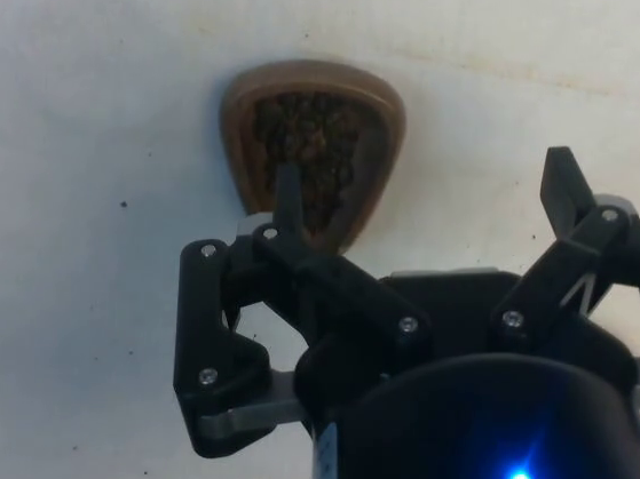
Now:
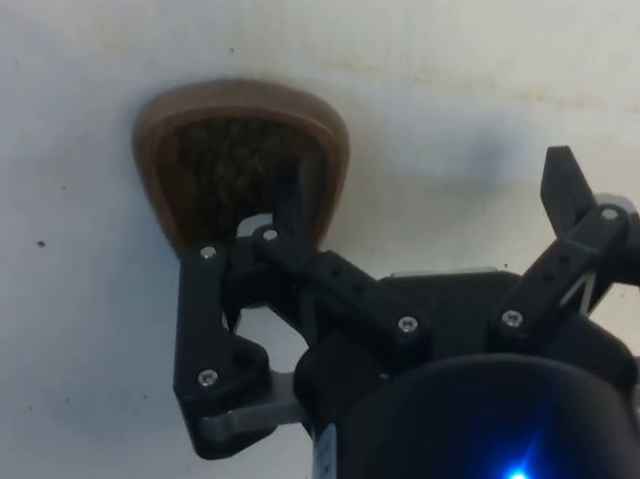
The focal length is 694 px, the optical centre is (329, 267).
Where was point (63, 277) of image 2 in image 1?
[140, 236]
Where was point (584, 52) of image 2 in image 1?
[611, 47]
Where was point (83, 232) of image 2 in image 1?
[161, 195]
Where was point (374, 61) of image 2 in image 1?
[430, 49]
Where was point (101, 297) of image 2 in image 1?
[171, 256]
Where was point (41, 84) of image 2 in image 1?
[140, 60]
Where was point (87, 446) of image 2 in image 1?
[144, 398]
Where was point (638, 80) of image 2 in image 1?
out of view
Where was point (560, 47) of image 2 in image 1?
[590, 42]
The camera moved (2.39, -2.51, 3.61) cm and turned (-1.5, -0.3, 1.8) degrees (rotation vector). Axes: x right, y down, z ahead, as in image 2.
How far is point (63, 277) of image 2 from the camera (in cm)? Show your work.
In image 1: (140, 236)
Lens distortion: small
With the camera's turn undone = (140, 236) rotated by (1.5, 0.3, -1.8) degrees = (142, 224)
Shift in x = 142 − 63 = 79 px
Pixels from centre = 142 − 329 = -187 px
Depth = (focal length × move right − pixels from centre × move ahead) / shift = (694 × 2.39 − (-187) × 3.61) / 79 = (1658.66 − (-675.07)) / 79 = 2333.73 / 79 = 29.5 cm
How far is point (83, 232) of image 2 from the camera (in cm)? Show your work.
In image 1: (161, 195)
Lens distortion: small
With the camera's turn undone = (161, 195) rotated by (1.5, 0.3, -1.8) degrees = (162, 182)
Shift in x = 162 − 83 = 79 px
Pixels from centre = 162 − 329 = -167 px
Depth = (focal length × move right − pixels from centre × move ahead) / shift = (694 × 2.39 − (-167) × 3.61) / 79 = (1658.66 − (-602.87)) / 79 = 2261.53 / 79 = 28.6 cm
